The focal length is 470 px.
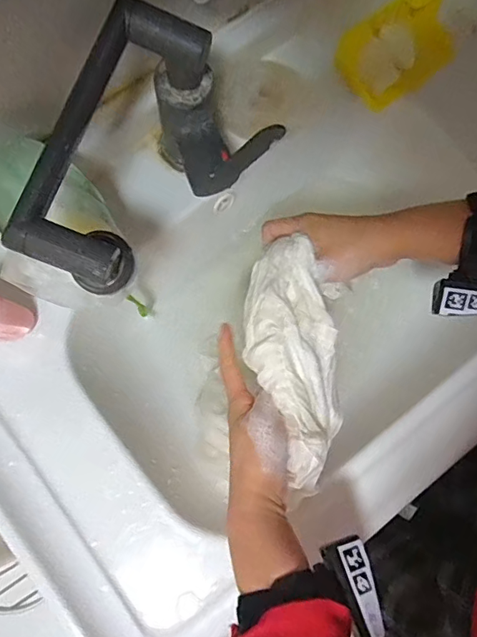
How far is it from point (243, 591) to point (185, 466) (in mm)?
183

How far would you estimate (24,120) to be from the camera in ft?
1.296

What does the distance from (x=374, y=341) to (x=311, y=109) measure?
281 millimetres

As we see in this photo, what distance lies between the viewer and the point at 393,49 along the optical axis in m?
0.517

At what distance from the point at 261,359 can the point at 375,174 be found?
0.332 m

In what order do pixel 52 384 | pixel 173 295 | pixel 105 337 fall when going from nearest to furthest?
pixel 52 384 → pixel 105 337 → pixel 173 295

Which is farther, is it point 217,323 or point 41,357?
point 217,323

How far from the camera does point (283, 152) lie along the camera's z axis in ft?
1.950

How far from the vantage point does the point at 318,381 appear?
38.4cm

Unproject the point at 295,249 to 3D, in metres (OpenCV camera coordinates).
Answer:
(0.048, -0.059, 0.405)

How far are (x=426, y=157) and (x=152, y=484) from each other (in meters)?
0.470

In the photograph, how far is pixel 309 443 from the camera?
36.6 cm

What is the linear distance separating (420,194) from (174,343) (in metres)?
0.355

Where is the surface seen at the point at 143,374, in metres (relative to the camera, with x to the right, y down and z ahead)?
(-0.107, 0.064, 0.526)

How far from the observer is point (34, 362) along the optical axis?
1.439 feet

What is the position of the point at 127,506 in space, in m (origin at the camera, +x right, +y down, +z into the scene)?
(-0.102, 0.172, 0.426)

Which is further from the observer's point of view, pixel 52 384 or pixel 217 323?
pixel 217 323

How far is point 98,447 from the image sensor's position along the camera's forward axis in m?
0.435

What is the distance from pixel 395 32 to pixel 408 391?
388mm

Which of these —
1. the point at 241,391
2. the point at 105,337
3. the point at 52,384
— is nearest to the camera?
the point at 241,391

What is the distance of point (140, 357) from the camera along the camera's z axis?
536mm

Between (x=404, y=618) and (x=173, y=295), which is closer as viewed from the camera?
(x=404, y=618)

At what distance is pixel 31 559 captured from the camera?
39.3 cm
